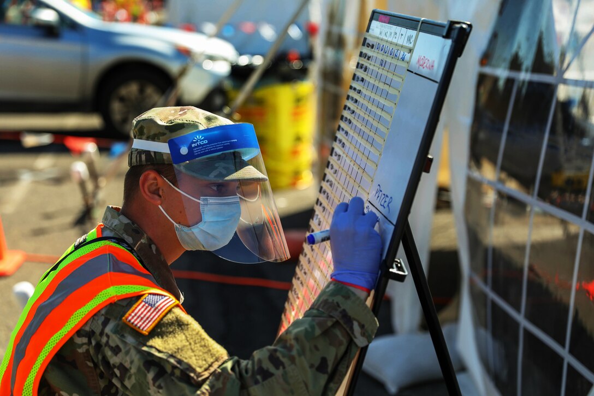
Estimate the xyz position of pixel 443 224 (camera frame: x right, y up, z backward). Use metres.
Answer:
(1.34, -0.24, -5.69)

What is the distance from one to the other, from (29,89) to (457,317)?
6400 mm

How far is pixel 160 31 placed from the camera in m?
8.25

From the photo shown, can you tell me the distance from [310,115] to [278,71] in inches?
57.7

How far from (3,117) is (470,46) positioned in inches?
323

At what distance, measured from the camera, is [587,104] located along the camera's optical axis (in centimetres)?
207

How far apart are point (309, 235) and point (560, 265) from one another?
126cm

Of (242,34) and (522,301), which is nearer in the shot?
(522,301)

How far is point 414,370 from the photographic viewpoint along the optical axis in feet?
10.5

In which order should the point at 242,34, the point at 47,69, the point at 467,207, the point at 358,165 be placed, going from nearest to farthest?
the point at 358,165, the point at 467,207, the point at 47,69, the point at 242,34

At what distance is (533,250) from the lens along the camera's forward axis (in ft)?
8.10

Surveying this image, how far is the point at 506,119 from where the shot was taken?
2600 millimetres

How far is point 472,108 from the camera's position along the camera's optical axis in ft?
9.28

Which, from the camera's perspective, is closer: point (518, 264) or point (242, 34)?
point (518, 264)

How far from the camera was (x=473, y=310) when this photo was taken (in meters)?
3.10

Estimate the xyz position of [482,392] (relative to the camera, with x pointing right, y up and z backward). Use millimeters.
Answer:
(898, -944, -3004)

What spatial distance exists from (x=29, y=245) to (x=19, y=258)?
0.34 metres

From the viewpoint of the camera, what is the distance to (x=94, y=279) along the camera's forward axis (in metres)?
1.32

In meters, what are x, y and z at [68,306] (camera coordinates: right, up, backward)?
(-0.49, -0.23, -1.32)

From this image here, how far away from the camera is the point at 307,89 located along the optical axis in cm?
636

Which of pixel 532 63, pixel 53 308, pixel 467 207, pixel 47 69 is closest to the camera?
pixel 53 308

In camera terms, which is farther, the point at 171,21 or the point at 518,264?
the point at 171,21

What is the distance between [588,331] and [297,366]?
1.35 m
